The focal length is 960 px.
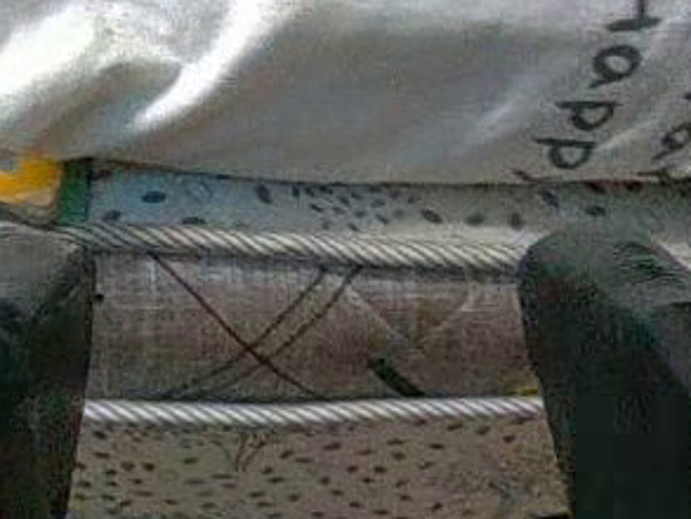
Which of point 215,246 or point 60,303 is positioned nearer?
point 60,303

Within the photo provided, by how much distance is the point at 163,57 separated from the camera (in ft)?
0.87

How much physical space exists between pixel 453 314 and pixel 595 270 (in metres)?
0.26

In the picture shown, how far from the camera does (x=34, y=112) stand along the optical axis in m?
0.26

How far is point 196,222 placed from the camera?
0.31m

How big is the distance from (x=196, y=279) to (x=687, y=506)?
253mm

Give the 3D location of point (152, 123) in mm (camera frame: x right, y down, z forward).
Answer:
(-56, -39, 270)

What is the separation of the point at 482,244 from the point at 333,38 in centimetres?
10.1

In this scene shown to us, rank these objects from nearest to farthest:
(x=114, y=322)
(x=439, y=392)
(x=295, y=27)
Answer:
(x=295, y=27), (x=114, y=322), (x=439, y=392)

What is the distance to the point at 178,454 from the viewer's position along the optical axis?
1.249 ft

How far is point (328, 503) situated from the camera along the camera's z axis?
1.436 ft

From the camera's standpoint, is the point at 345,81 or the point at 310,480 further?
the point at 310,480

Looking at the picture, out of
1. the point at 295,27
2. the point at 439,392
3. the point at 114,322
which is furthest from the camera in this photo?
the point at 439,392

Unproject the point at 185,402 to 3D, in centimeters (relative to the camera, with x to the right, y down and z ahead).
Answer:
(-5.8, 5.2, 34.7)

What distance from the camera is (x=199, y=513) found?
439mm

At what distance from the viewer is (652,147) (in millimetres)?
325

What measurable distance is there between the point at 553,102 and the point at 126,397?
17.7 cm

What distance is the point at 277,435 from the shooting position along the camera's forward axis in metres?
0.37

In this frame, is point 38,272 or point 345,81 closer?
point 38,272

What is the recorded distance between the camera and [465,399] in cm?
38.3

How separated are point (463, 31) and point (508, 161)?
0.181 ft

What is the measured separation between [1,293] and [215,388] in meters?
0.28

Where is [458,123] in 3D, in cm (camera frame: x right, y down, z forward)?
(3.5, -4.3, 30.4)
